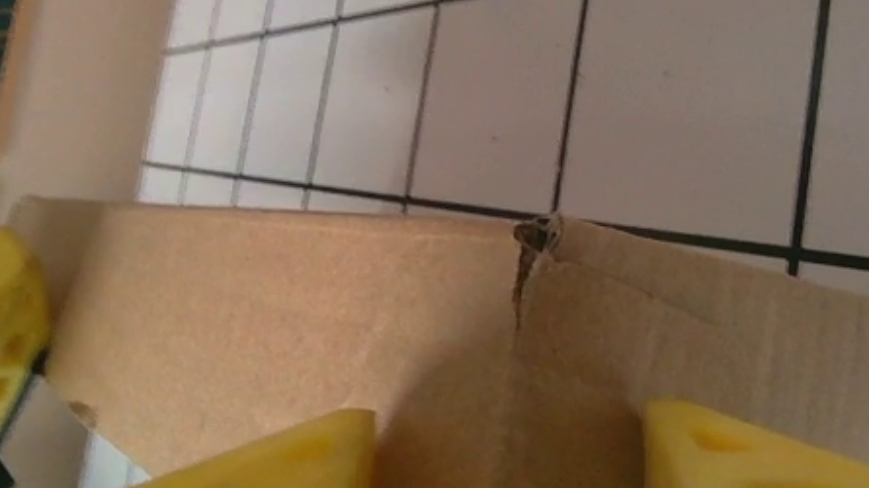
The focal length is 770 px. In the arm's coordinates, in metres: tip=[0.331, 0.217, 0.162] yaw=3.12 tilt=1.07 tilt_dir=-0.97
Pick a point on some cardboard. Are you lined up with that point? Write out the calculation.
Cardboard: at (506, 356)
Where the gripper would land if lowered vertically: (508, 448)
Error right in the image ≈ 0.009 m
Error up in the image ≈ 0.009 m
Image right, in the arm's axes = (cos(yaw), sin(yaw)) = (cos(3.12), sin(3.12)) = (-1.000, 0.022)
Image up, in the arm's axes = (-sin(yaw), cos(yaw)) = (-0.022, -1.000)
Move = error right × image right + error up × image up = 0.009 × (-1.000, 0.022) + 0.009 × (-0.022, -1.000) = (-0.009, -0.009) m
Goal = tip + move = (0.331, 0.217) + (-0.009, -0.009) = (0.322, 0.208) m
Distance to move = √((-0.009)² + (-0.009)²) = 0.013 m
Lined up (within 0.02 m)? 0.013 < 0.02, so yes
